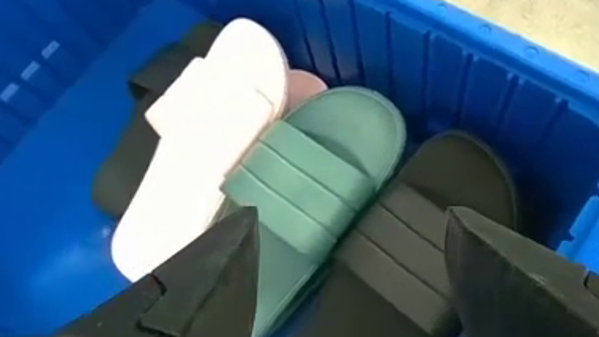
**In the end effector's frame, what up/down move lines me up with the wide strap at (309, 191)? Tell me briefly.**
It's 11.0 cm down in the gripper's frame.

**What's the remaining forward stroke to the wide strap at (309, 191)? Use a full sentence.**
Projected onto the approach axis, the distance from the fingertips to the wide strap at (309, 191) comes to 23.9 cm.

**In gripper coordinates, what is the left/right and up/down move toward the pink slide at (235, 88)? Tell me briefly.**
Go 7.9 cm left and 5.5 cm down.

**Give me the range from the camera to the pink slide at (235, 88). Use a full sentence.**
The distance from the camera to the pink slide comes out to 42.9 cm.

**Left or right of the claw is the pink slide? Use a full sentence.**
With respect to the fingers, the pink slide is located on the left.

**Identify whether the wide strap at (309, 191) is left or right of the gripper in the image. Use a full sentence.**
To center on the wide strap at (309, 191), the arm must translate left.

